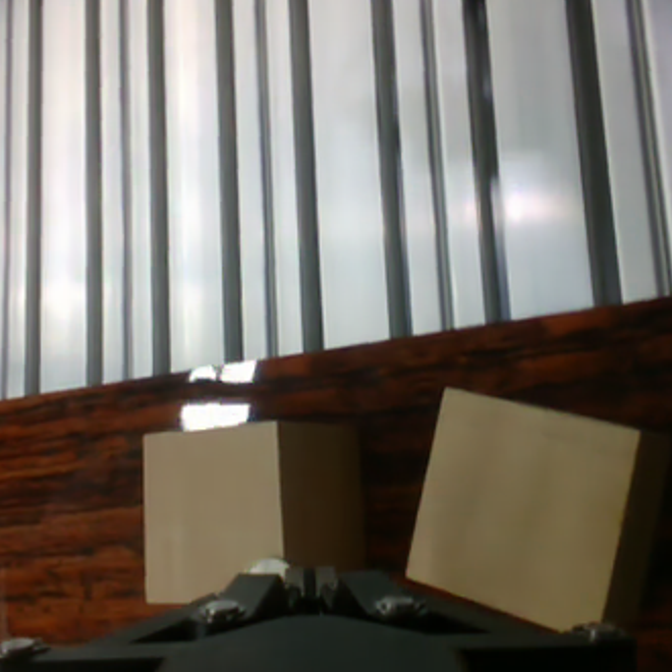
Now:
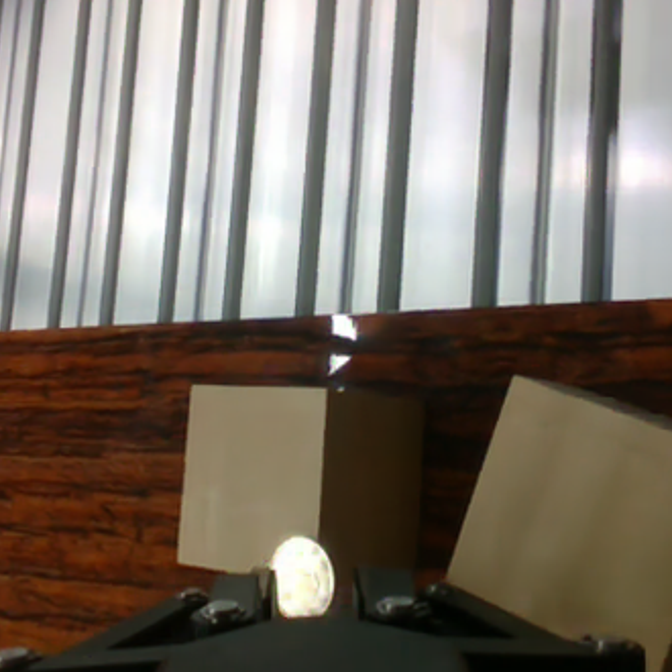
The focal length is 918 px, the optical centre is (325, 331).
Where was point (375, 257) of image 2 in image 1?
[296, 304]
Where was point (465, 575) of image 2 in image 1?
[423, 570]
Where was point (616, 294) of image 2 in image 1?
[514, 314]
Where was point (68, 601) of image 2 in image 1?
hidden
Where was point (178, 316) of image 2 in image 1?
[107, 378]
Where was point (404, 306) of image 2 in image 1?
[328, 345]
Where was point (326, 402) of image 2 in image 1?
[277, 433]
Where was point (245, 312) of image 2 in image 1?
[175, 367]
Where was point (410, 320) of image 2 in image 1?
[335, 356]
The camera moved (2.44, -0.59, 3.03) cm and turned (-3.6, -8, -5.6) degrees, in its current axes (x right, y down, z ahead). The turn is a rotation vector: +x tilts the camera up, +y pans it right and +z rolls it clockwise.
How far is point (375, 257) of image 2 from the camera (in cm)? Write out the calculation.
Same point in image 1: (296, 304)
Lens distortion: small
Without the rotation = (296, 304) rotated by (3.6, 8, 5.6) degrees = (430, 249)
Disparity in x = 430 - 375 = 55 px
Pixels from centre = 430 - 325 = 105 px
Depth = (focal length × move right - pixels from centre × move ahead) / disparity = (918 × 2.44 - 105 × 3.03) / 55 = (2239.92 - 318.15) / 55 = 1921.77 / 55 = 34.9 cm
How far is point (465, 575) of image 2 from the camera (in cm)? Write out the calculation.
Same point in image 1: (423, 570)
Lens distortion: small
Without the rotation = (423, 570) rotated by (3.6, 8, 5.6) degrees = (531, 529)
Disparity in x = 531 - 465 = 66 px
Pixels from centre = 531 - 325 = 206 px
Depth = (focal length × move right - pixels from centre × move ahead) / disparity = (918 × 2.44 - 206 × 3.03) / 66 = (2239.92 - 624.18) / 66 = 1615.74 / 66 = 24.5 cm
